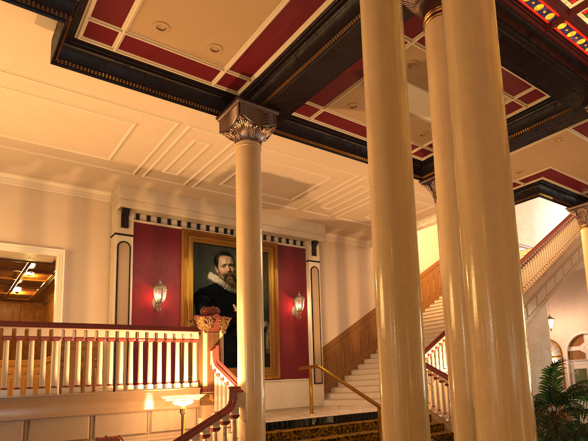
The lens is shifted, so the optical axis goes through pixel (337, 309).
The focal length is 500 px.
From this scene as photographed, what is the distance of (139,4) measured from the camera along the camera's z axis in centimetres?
535

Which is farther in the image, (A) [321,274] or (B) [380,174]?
(A) [321,274]

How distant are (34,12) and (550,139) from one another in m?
8.04

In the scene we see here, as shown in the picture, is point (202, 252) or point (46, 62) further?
point (202, 252)

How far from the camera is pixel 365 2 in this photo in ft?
13.4

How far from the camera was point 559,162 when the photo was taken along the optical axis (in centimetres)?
1001

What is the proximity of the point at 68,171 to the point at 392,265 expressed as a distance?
328 inches

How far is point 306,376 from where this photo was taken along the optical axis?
12.8 m

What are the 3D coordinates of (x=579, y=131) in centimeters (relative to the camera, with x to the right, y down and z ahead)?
(428, -312, 877)

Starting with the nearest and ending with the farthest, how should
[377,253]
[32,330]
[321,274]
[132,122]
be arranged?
[377,253] < [32,330] < [132,122] < [321,274]

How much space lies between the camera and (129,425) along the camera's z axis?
663cm

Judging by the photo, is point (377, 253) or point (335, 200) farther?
point (335, 200)

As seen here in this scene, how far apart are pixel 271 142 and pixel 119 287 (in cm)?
429

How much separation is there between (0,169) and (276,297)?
20.5 feet

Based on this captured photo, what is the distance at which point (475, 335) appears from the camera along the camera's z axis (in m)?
3.04

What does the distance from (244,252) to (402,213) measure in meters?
3.31

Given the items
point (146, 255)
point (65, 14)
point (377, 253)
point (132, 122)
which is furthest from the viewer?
point (146, 255)

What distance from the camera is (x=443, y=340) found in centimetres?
1086

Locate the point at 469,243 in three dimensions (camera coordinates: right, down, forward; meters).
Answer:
(0.85, -0.41, 3.12)

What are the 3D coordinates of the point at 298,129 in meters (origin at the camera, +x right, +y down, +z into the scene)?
(-0.60, -2.86, 7.92)

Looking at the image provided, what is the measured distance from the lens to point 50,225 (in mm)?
9841

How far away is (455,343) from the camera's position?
4.17 metres

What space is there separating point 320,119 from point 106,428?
17.9 feet
